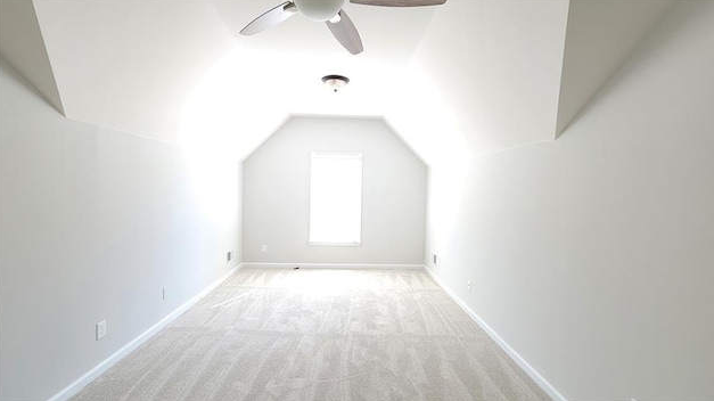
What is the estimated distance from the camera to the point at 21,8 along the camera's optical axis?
143 centimetres

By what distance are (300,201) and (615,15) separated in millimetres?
4878

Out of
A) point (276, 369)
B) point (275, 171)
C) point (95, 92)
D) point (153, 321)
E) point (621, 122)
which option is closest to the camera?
point (621, 122)

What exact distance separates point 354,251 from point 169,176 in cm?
332

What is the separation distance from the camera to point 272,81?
145 inches

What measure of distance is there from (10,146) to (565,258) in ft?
10.2

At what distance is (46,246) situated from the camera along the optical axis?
1886mm

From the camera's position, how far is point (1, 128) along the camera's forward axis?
63.2 inches

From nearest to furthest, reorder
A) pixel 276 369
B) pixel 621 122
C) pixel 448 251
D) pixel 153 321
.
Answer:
pixel 621 122 → pixel 276 369 → pixel 153 321 → pixel 448 251

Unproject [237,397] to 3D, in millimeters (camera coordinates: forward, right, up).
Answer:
(2124, -766, -1259)

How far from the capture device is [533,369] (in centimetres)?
234

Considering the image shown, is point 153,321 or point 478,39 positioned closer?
point 478,39

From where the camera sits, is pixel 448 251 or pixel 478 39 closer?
pixel 478 39

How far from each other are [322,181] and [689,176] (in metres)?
4.96

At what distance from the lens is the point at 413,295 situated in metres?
4.28

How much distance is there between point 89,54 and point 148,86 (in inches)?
20.9

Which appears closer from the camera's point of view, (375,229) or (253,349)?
(253,349)

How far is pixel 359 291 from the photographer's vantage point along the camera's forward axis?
443 centimetres

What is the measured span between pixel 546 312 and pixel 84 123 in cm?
328

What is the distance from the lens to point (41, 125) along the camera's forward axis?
71.4 inches

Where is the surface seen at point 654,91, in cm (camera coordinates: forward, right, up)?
(142, 129, 47)

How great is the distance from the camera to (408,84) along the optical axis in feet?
11.7

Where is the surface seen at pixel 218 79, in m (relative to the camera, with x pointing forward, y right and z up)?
(2.97, -1.25, 1.09)
